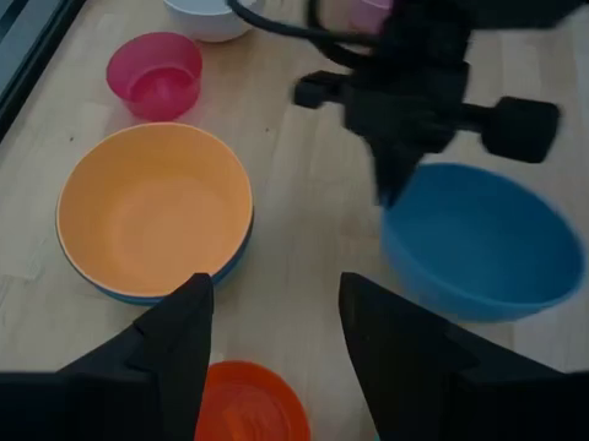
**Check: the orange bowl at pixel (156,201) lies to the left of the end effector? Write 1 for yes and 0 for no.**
1

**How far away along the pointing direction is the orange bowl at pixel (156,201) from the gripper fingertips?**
Around 286 mm forward.

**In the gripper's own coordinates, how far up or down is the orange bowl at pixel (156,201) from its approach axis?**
Shift 59 mm down.

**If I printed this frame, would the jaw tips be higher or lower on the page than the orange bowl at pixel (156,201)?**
In the frame, the jaw tips appear lower than the orange bowl at pixel (156,201).

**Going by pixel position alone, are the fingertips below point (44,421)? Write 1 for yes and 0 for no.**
0.

